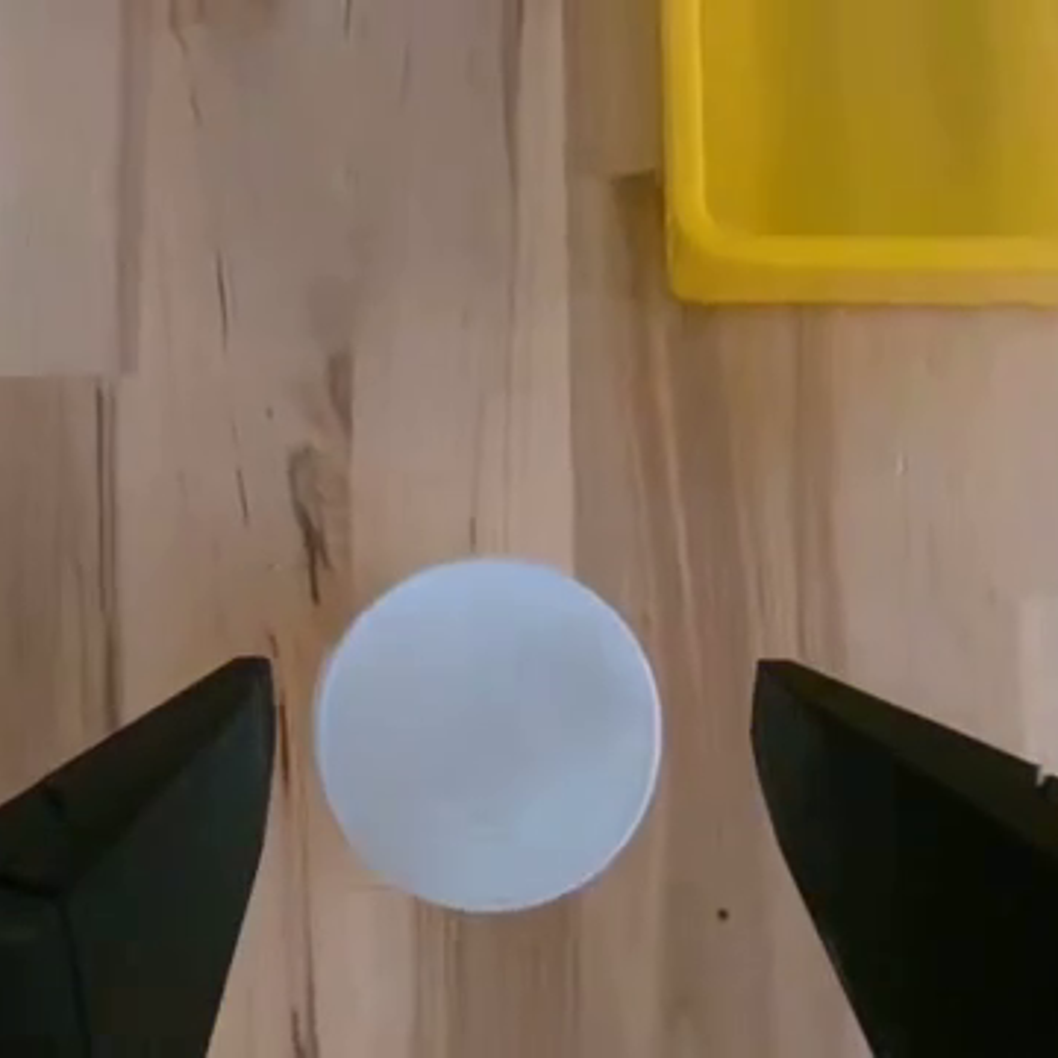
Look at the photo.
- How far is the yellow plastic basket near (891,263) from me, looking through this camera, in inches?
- 5.5 inches
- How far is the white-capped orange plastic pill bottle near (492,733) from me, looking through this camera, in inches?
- 4.7 inches
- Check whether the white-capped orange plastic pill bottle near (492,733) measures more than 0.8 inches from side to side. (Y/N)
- Y
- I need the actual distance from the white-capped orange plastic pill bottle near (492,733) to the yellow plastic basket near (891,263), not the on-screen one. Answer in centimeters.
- 9.0 centimeters
